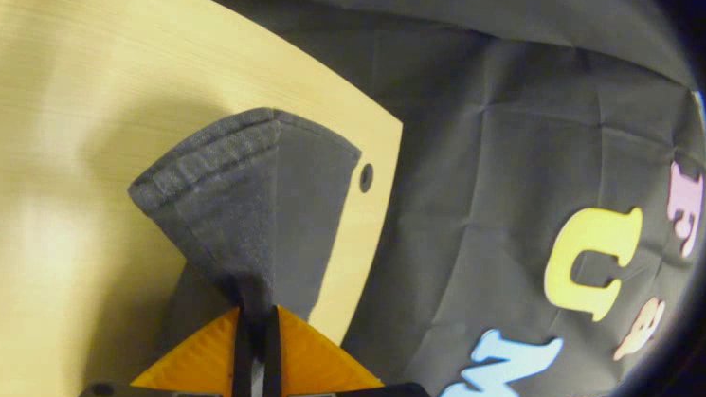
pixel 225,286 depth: 15 cm
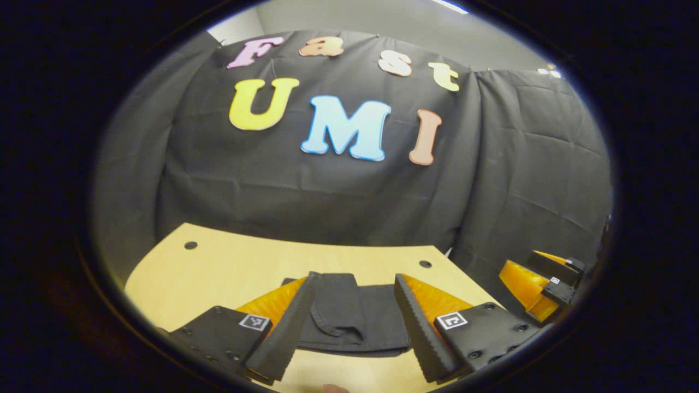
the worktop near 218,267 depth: 37 cm
